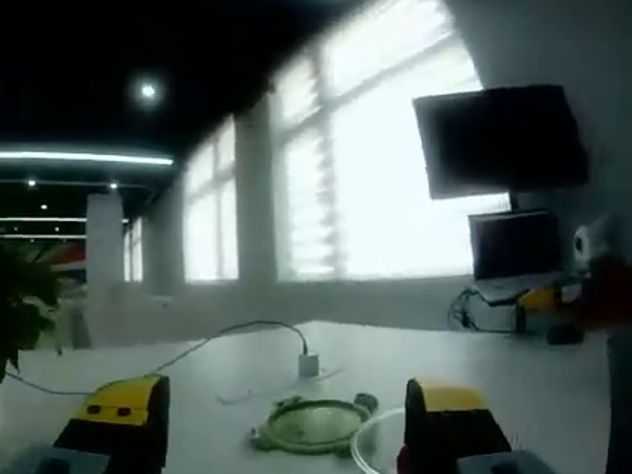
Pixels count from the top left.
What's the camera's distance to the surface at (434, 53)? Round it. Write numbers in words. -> Five feet
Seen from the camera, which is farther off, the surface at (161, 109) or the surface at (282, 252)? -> The surface at (161, 109)
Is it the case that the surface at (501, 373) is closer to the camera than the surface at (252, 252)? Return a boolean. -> True
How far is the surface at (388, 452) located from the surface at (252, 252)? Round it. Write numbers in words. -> Eight feet
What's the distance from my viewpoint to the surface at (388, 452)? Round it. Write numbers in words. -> One foot
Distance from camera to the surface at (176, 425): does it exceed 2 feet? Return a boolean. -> False
